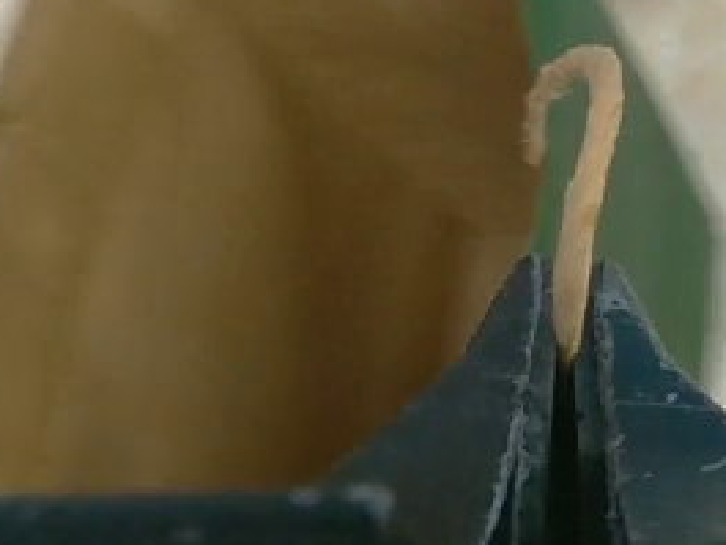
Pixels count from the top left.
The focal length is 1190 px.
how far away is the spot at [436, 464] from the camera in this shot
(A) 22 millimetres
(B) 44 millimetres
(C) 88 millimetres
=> C
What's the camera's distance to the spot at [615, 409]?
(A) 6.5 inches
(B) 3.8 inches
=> B
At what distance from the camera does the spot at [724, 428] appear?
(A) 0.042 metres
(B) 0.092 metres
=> B
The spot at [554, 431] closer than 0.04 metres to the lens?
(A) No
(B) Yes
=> A
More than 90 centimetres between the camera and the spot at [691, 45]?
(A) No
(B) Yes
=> A
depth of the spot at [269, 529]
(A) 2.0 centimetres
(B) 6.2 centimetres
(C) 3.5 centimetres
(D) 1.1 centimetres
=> C
